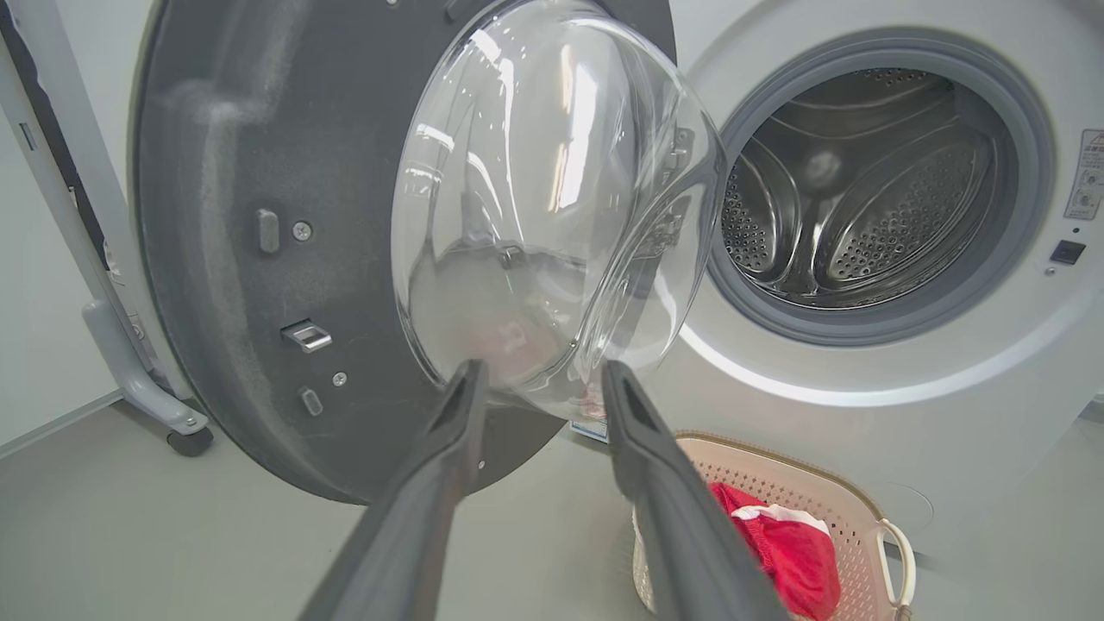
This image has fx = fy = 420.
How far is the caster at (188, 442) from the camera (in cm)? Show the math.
Actual size ≈ 6.8 cm
Edges: (170, 445), (212, 440)
Apparent size = √((212 − 170)² + (445 − 440)²) = 42 px
Depth = focal length × actual size / apparent size = 420 × 6.8 / 42 = 68.0 cm
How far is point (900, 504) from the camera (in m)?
0.53
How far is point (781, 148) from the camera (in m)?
0.73
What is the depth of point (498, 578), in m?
0.54
